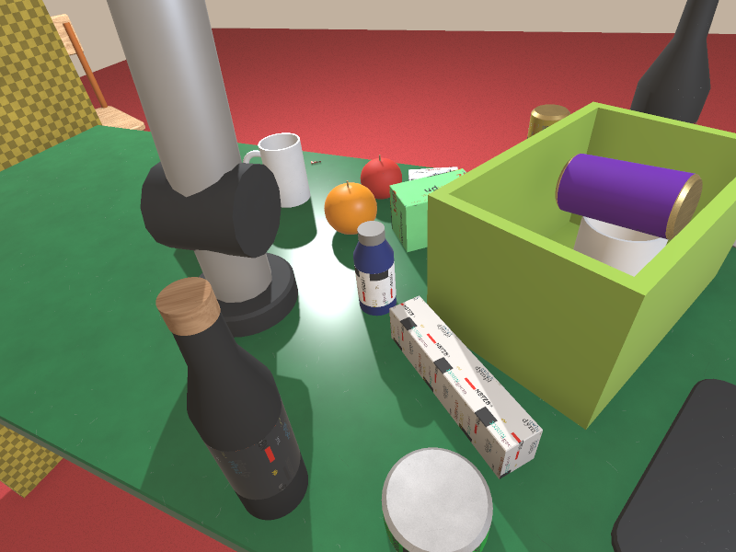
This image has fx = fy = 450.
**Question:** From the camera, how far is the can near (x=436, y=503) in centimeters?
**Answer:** 33.9

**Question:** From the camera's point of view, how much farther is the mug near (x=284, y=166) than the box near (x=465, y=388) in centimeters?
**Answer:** 30.9

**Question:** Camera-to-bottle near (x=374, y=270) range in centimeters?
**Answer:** 49.6

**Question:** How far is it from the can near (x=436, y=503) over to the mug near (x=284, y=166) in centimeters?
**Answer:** 53.8

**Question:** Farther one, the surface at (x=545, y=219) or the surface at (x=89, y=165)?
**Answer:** surface at (x=89, y=165)

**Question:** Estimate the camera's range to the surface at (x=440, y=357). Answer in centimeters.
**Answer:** 42.7

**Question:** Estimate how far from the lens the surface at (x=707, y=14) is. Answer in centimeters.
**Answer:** 47.6

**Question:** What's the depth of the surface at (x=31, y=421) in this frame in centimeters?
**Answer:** 46.8

